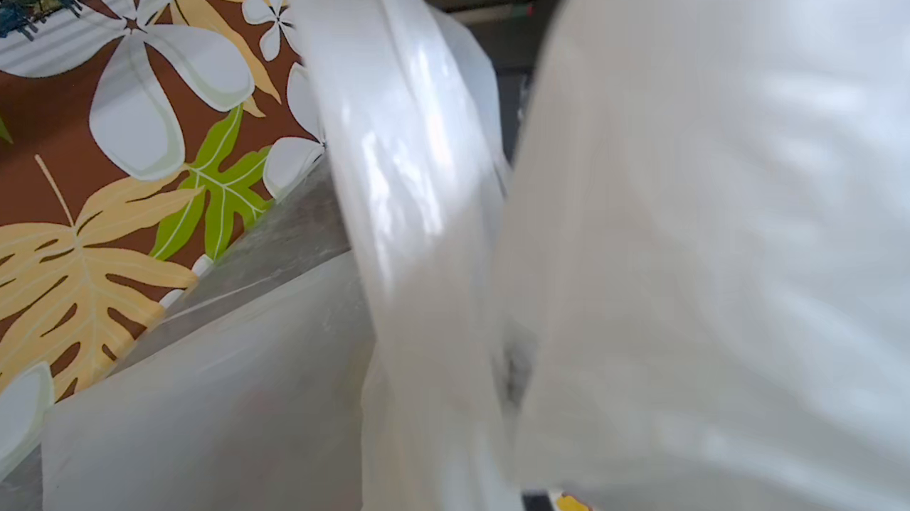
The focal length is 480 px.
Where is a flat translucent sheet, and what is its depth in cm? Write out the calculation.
Position in the image: (201, 445)
Endpoints: (42, 463), (360, 463)
Size in pixels = 360 − 42 = 318 px
Real size ≈ 24.1 cm
Distance = focal length × real size / size in pixels = 480 × 24.1 / 318 = 36.4 cm
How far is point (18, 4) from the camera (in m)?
0.284
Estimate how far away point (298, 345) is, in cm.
40.9
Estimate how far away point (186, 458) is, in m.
0.351
